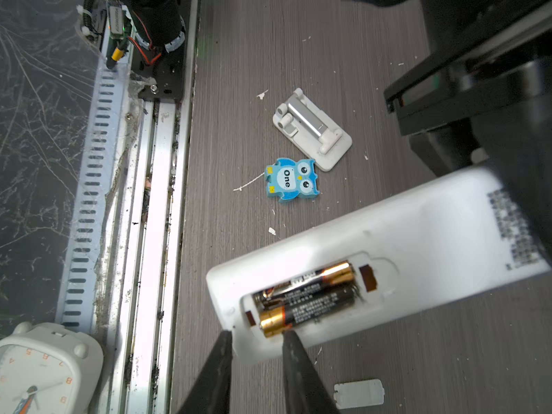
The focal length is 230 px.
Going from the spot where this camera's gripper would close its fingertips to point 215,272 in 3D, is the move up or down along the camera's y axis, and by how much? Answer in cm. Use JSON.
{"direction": "up", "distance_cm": 2.2}

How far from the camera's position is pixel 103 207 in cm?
27.4

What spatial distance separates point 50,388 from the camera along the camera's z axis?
7.78 inches

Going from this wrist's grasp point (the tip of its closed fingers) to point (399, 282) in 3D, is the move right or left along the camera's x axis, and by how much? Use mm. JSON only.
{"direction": "right", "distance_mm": 61}

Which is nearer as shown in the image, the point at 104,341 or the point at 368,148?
the point at 104,341

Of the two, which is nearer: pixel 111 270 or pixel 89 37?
pixel 111 270

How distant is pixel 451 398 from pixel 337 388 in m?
0.15

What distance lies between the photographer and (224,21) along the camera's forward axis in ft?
1.21

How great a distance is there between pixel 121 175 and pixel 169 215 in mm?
78

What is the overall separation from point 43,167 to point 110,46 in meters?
0.17

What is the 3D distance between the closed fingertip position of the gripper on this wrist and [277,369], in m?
0.23

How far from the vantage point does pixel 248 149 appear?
0.33 metres

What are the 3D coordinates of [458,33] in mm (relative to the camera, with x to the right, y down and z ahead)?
(67, -60, 93)

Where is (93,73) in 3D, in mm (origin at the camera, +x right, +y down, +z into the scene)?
(-254, -175, 306)

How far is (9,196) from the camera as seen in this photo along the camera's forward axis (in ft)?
0.84

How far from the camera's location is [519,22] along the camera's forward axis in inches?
2.84

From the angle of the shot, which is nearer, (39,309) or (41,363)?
(41,363)

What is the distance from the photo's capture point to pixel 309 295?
107 millimetres

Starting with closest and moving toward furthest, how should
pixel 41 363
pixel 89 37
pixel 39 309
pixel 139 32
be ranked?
pixel 41 363
pixel 39 309
pixel 139 32
pixel 89 37

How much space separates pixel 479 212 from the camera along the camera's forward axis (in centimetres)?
9.9

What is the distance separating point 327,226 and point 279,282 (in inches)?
1.27

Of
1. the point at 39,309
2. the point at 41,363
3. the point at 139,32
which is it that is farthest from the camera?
the point at 139,32

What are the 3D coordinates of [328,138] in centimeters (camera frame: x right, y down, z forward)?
(7.0, -8.8, 32.7)

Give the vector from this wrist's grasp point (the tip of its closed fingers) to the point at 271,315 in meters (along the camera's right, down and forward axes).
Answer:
(0.006, -0.005, 0.013)

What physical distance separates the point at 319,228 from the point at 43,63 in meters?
0.43

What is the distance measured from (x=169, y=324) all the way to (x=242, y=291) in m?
0.22

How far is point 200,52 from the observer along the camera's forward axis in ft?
1.15
